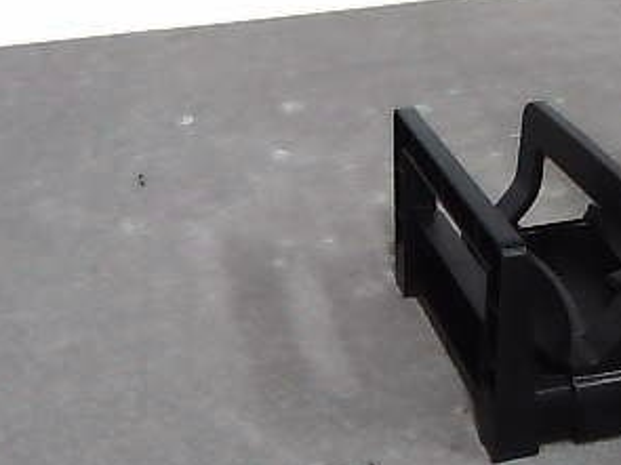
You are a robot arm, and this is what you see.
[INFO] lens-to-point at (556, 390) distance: 304 millimetres.
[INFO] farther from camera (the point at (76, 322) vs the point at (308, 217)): The point at (308, 217).
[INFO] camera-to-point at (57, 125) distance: 595 millimetres.
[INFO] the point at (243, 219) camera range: 470 millimetres.
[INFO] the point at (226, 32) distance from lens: 747 millimetres.
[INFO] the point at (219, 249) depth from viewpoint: 445 millimetres.
